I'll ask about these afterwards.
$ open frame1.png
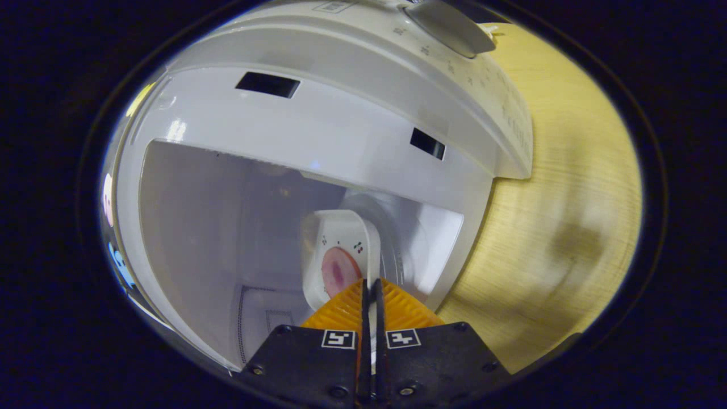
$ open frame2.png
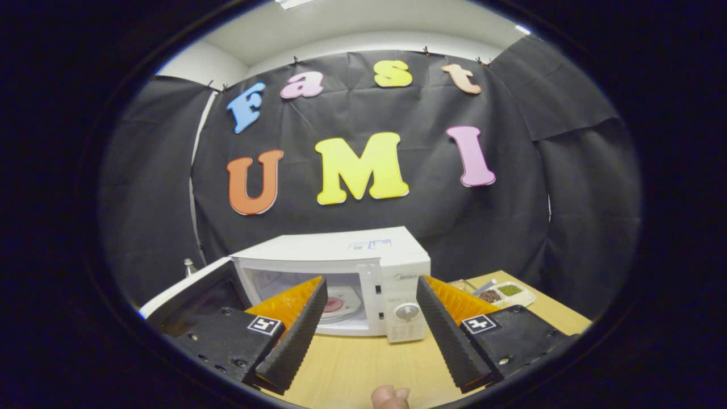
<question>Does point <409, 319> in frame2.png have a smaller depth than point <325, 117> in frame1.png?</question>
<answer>No.</answer>
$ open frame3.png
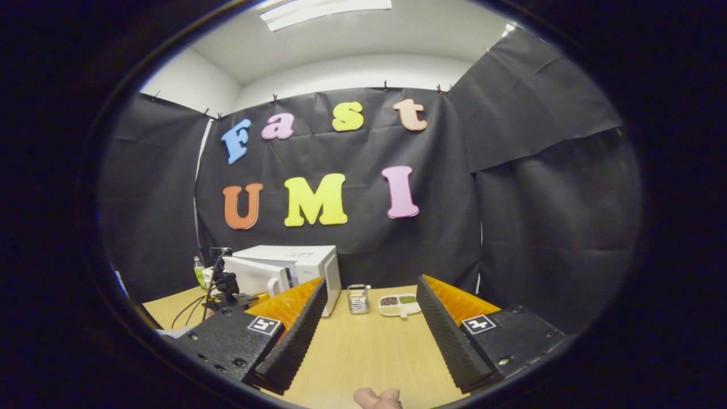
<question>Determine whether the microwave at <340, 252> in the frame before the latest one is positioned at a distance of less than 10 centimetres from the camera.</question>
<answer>No.</answer>
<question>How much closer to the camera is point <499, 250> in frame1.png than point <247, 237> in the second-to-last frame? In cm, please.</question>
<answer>53.9 centimetres.</answer>
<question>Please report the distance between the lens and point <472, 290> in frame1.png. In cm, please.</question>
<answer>11.6 centimetres.</answer>
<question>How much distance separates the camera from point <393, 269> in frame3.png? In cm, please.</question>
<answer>90.8 centimetres.</answer>
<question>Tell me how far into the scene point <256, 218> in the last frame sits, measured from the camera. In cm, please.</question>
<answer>89.6 centimetres.</answer>
